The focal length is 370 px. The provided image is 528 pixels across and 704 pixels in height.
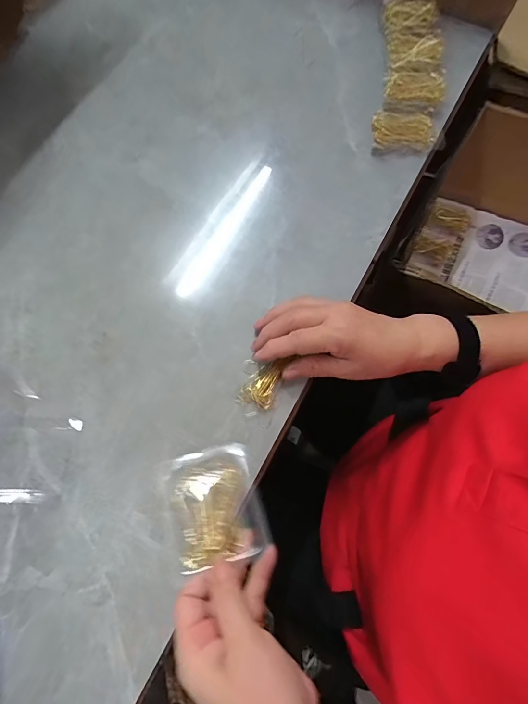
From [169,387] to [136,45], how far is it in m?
0.498

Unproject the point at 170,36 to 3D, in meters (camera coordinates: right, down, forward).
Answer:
(-0.132, -0.445, 0.517)

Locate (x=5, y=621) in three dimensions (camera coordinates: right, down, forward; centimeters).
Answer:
(-20.4, 21.2, 28.8)

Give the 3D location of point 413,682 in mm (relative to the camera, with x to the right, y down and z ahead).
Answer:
(77, 172, 190)

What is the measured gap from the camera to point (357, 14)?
52.6 cm

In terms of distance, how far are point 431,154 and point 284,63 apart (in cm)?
24.5

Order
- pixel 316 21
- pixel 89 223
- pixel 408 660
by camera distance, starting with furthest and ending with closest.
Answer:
1. pixel 316 21
2. pixel 89 223
3. pixel 408 660

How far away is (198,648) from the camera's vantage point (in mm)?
227

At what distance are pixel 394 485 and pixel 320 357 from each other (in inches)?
4.88

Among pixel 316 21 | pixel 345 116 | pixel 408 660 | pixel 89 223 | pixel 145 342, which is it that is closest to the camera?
pixel 408 660

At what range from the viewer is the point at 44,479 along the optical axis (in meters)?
0.325

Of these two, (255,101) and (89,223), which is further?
(255,101)

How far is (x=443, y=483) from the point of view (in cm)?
24.9

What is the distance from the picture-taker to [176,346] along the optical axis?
364mm

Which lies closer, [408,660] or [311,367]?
[408,660]

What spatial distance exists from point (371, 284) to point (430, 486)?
1.008ft

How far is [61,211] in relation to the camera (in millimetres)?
412

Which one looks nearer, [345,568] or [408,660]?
[408,660]

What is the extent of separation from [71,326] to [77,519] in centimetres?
18.4

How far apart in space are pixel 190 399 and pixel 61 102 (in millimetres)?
437

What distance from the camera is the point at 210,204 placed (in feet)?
1.380

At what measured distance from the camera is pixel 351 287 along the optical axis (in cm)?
39.1

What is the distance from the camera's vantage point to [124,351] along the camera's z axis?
363 millimetres
